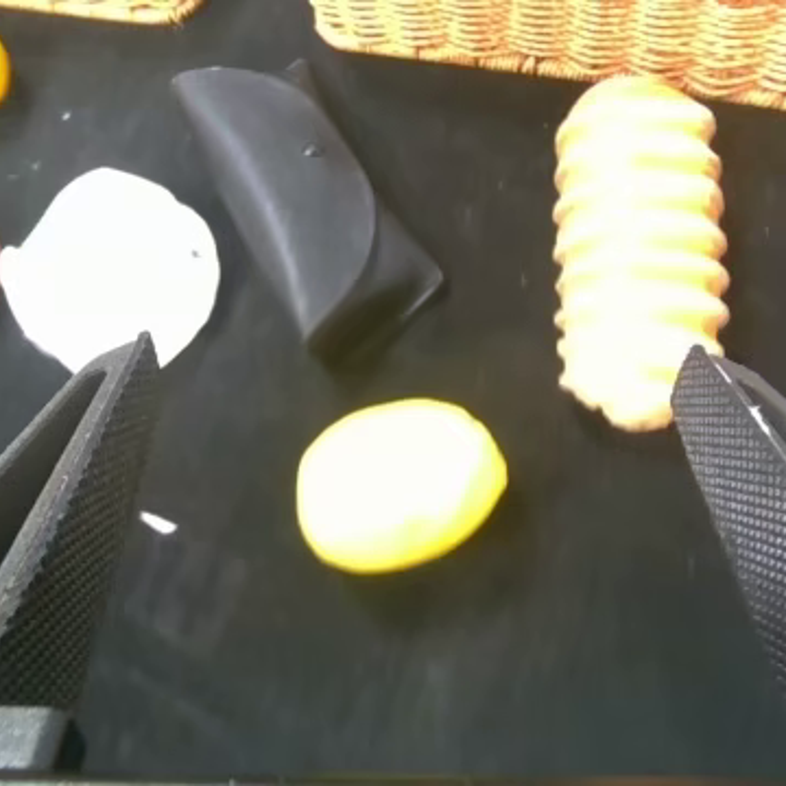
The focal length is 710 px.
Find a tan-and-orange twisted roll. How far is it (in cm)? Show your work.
Position in the image: (642, 243)
Endpoints: (555, 255), (723, 250)
Size in the image = √((723 - 555)² + (255 - 250)²) = 168 px
Physical size ≈ 6.2 cm
Depth = focal length × physical size / size in the image = 710 × 6.2 / 168 = 26.2 cm
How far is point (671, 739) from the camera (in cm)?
24.9
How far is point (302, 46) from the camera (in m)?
0.392
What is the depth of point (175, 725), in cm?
30.3
